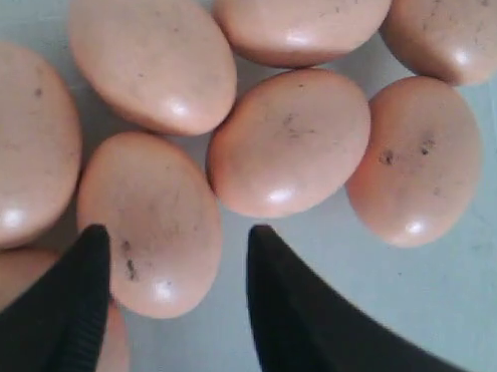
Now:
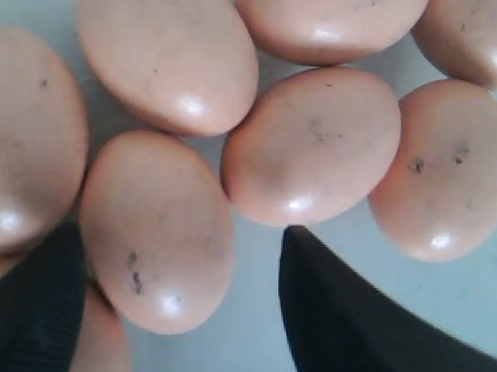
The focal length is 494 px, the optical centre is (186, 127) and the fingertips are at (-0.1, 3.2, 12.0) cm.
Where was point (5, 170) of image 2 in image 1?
[7, 172]
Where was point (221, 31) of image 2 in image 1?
[199, 39]
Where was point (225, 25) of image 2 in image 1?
[203, 34]
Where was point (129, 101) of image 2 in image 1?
[118, 105]
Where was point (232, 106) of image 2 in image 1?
[213, 107]
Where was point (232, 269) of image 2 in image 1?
[219, 256]
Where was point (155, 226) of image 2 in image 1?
[146, 218]
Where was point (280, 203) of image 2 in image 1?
[261, 195]
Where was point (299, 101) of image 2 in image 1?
[275, 101]
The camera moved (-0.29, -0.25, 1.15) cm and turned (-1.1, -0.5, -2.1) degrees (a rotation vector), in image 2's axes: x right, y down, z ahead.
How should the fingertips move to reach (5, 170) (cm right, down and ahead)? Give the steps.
In image 1: (7, 172)
Lens distortion: small
Corrected for the turn = (7, 172) rotated by (1.1, 0.5, 2.1) degrees = (11, 156)
Disparity in y = 156 - 170 = -14 px
Pixels from centre = 156 - 127 = 29 px
Depth = (focal length × move down - pixels from centre × move ahead) / disparity = (494 × (-0.25) - 29 × 1.15) / (-14) = (-123.5 - 33.35) / (-14) = -156.85 / (-14) = 11.2 cm
Right of the camera = (x - centre x) × depth / focal length = (5 - 186) × 11.2 / 494 = -4.1 cm
Down from the camera = (y - centre y) × depth / focal length = (170 - 127) × 11.2 / 494 = 1.0 cm
From the fingertips = (right, down, depth) - fingertips = (-4.1, 1.0, 11.2) - (-0.1, 3.2, 12.0) = (-4.0, -2.2, -0.8) cm
Between the fingers? no
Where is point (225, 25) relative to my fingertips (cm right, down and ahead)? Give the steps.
In image 1: (203, 34)
Lens distortion: small
Corrected for the turn = (203, 34) rotated by (1.1, 0.5, 2.1) degrees = (211, 25)
Disparity in x = 211 - 225 = -14 px
Pixels from centre = 211 - 186 = 25 px
Depth = (focal length × move right - pixels from centre × move ahead) / disparity = (494 × (-0.29) - 25 × 1.15) / (-14) = (-143.26 - 28.75) / (-14) = -172.01 / (-14) = 12.3 cm
Right of the camera = (x - centre x) × depth / focal length = (225 - 186) × 12.3 / 494 = 1.0 cm
Down from the camera = (y - centre y) × depth / focal length = (25 - 127) × 12.3 / 494 = -2.5 cm
From the fingertips = (right, down, depth) - fingertips = (1.0, -2.5, 12.3) - (-0.1, 3.2, 12.0) = (1.1, -5.7, 0.3) cm
Between the fingers? no
